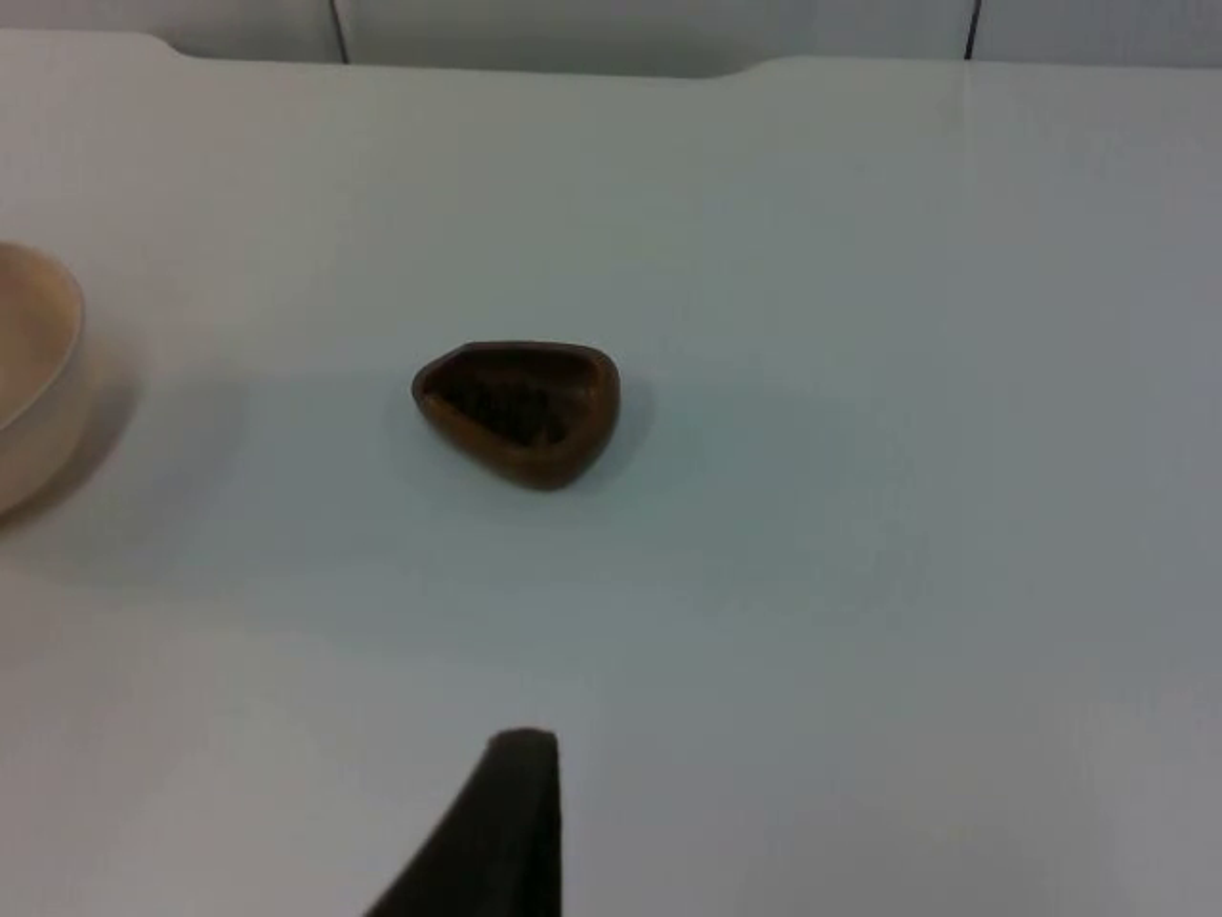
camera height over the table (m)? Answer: Roughly 0.386 m.
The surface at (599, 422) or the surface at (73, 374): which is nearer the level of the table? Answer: The surface at (599, 422).
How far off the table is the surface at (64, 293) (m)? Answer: Roughly 0.056 m.
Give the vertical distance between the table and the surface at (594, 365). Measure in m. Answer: Roughly 0.029 m.
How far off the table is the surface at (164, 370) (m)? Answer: Roughly 0.000 m.
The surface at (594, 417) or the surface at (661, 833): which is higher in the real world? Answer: The surface at (594, 417).
